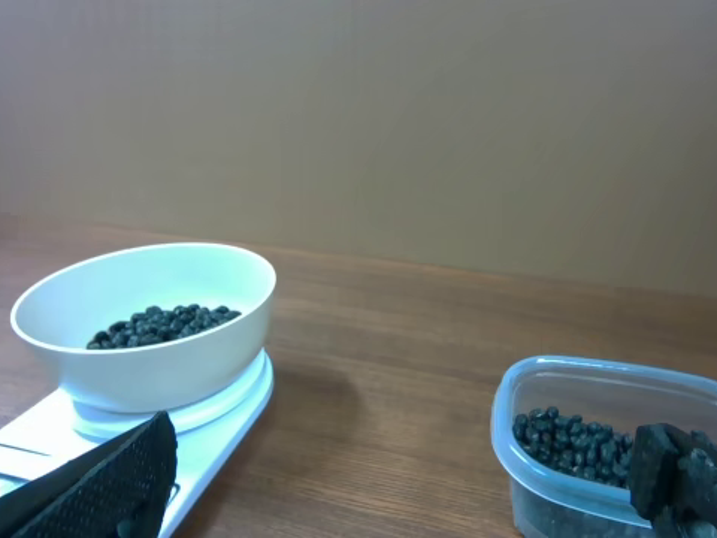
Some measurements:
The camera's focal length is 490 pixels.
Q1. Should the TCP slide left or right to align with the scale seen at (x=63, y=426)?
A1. The answer is left.

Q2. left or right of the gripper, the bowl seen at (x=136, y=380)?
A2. I'd say left.

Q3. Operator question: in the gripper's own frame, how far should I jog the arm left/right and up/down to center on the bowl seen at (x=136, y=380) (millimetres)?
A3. The in-plane displacement from the gripper axis to the bowl seen at (x=136, y=380) amounts to 164 mm to the left and 108 mm down.

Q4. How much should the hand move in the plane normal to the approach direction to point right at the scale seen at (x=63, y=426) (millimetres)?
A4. Move 236 mm to the left and 160 mm down.

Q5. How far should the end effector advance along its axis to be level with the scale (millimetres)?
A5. 176 mm.

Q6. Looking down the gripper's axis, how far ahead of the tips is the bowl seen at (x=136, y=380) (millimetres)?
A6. Something like 159 mm.

